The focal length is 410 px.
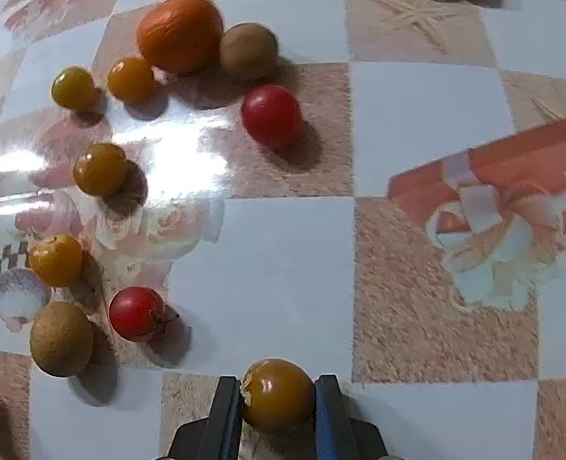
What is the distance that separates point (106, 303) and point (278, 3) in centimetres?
15.9

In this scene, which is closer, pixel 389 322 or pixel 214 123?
pixel 389 322

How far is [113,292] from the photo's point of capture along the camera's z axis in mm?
148

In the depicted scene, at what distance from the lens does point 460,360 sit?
0.12 metres

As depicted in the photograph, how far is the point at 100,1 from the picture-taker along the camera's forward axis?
214mm

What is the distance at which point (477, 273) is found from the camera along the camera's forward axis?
0.421 ft

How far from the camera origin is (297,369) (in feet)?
0.37

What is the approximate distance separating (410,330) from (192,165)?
0.10 metres

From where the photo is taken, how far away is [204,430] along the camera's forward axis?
0.294 ft

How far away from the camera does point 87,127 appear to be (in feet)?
0.58

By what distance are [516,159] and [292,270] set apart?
0.314 feet

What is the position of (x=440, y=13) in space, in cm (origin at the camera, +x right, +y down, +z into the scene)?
(7.4, -10.5, 16.7)

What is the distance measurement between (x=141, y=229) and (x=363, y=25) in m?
0.13

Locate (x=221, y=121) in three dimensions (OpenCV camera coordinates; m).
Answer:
(-0.025, -0.045, 0.164)

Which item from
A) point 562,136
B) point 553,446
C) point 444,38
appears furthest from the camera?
point 444,38

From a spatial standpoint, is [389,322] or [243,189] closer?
[389,322]

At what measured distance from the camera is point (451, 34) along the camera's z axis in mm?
162

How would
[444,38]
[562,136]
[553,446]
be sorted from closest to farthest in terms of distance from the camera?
[553,446]
[562,136]
[444,38]

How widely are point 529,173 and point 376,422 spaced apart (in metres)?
0.11

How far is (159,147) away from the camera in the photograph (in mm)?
166

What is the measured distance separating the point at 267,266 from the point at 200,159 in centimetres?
5.3

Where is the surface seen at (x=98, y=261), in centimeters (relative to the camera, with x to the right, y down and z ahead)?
(-7.4, 1.1, 15.4)
